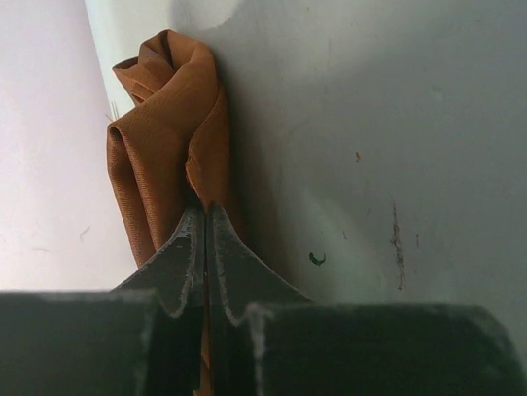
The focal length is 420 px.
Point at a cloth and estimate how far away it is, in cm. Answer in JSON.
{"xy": [168, 140], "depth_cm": 15.4}
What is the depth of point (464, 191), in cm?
8.2
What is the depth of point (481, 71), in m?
0.073
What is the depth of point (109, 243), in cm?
94.6
